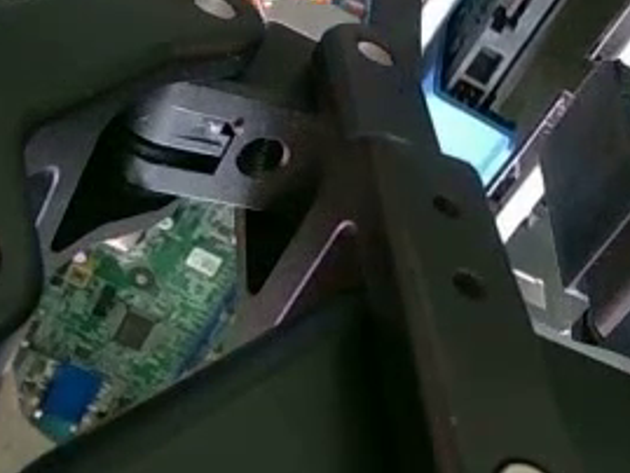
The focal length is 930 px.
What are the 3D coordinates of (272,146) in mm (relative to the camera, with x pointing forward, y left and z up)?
(112, 5, 11)

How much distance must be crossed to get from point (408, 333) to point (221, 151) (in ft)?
0.14

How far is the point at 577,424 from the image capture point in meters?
0.08

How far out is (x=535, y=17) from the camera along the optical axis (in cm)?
17.9

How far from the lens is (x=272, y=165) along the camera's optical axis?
0.11 m

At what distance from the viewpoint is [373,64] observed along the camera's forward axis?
112 millimetres

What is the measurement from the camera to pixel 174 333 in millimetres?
437

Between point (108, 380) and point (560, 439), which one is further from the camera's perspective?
point (108, 380)

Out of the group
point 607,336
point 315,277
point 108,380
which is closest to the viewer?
point 315,277

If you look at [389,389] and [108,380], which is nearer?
[389,389]

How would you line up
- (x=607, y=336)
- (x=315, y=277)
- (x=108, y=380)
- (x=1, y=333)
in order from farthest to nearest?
(x=108, y=380)
(x=607, y=336)
(x=315, y=277)
(x=1, y=333)

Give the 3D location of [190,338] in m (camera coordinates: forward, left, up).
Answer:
(0.437, 0.055, -0.045)

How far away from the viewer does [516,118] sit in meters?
0.19

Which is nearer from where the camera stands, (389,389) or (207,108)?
(389,389)

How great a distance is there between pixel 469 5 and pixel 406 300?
12.7cm

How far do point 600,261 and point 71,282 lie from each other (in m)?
0.33

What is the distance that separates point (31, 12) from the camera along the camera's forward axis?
0.09 metres

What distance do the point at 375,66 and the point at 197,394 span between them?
53mm

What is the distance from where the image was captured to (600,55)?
7.11 inches

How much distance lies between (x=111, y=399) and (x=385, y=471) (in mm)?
411

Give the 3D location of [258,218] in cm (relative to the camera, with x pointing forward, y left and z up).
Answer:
(11.7, 0.7, 0.2)

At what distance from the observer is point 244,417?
72 millimetres

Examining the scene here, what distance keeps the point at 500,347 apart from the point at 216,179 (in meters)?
0.05
